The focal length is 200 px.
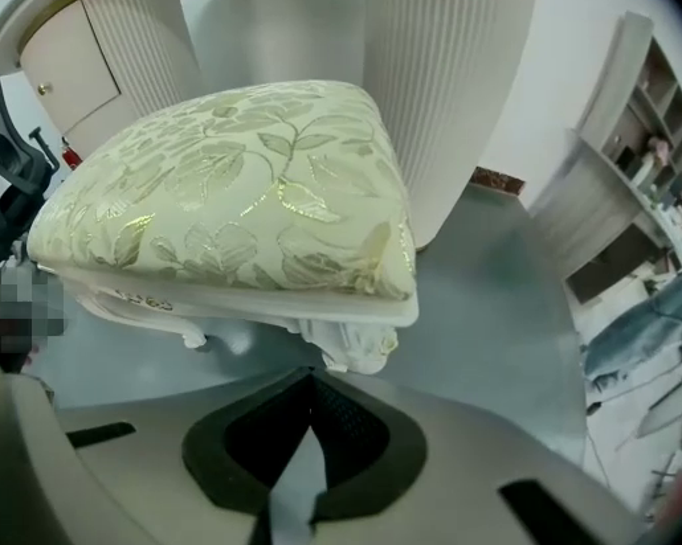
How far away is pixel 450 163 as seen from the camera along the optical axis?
336 mm

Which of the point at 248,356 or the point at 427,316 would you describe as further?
the point at 427,316

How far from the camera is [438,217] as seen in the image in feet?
1.583

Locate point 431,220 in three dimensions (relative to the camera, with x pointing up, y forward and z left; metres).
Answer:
(0.128, 0.477, -0.225)

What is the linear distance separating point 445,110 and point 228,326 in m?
0.608

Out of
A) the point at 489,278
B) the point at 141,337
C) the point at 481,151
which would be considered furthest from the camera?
the point at 489,278

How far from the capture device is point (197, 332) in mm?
355

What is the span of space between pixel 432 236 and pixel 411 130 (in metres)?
0.320

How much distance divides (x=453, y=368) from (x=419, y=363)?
0.312 feet

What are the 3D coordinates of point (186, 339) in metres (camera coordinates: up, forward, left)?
(-0.151, 0.349, 0.337)

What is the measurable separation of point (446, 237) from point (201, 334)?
2.489 feet

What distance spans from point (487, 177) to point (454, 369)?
33.06 inches

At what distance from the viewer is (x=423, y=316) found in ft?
1.654

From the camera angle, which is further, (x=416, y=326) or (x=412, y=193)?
(x=416, y=326)

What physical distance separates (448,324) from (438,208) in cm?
29.5

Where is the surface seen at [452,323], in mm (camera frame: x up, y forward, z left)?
(-133, 500, -297)

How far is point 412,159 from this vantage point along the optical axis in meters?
0.342

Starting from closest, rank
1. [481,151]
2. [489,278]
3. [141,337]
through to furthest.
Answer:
[481,151]
[141,337]
[489,278]

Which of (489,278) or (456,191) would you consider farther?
(489,278)

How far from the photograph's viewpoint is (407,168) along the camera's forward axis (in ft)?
1.184

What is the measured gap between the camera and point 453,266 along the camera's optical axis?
58.5 cm

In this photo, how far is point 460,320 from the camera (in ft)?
1.657

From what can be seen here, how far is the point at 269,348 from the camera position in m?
0.411
